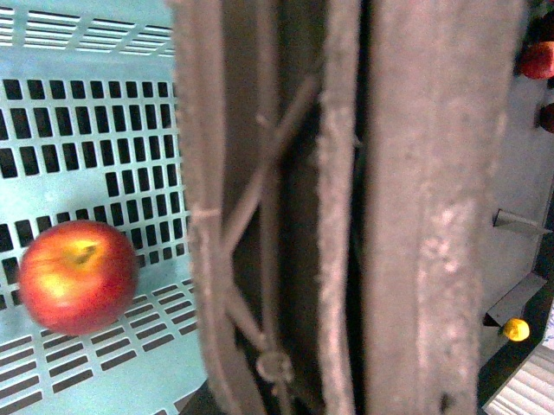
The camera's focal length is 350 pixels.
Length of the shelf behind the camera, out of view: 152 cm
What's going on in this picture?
A brownish-grey gripper fills the middle of the view, with a pale slotted basket holding a round red fruit on one side and a dark grey area with small red and yellow items on the other.

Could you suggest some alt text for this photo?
A close-up past a brownish-grey gripper, with a round red fruit in a pale slotted basket on the left.

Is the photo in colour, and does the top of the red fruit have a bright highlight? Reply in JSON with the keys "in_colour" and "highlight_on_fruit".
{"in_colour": true, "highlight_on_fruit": true}

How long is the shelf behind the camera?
The shelf behind the camera is 152 cm long.

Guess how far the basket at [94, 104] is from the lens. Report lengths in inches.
Roughly 10.5 inches.

